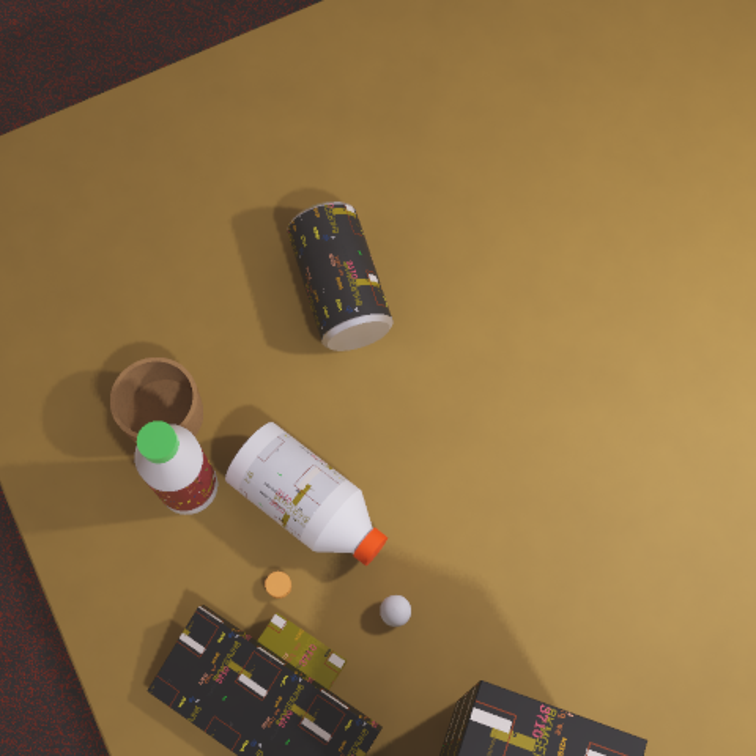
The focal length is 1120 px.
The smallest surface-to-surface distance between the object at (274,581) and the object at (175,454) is 84 mm.
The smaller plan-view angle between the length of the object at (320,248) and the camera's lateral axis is 73 deg.
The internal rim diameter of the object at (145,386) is 67 mm.
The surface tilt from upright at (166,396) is 90 deg.
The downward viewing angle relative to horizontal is 71 deg.
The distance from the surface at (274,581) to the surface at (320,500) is 89 mm.
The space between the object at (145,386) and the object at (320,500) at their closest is 55 mm.
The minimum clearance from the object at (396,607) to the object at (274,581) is 78 mm.
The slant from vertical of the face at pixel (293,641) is 90 deg.
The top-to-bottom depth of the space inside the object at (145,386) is 44 mm.
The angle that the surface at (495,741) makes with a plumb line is 90 deg.
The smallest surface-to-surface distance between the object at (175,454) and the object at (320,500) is 12 mm.
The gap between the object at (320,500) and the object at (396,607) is 32 mm.
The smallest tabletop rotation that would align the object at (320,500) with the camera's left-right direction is 38 deg.
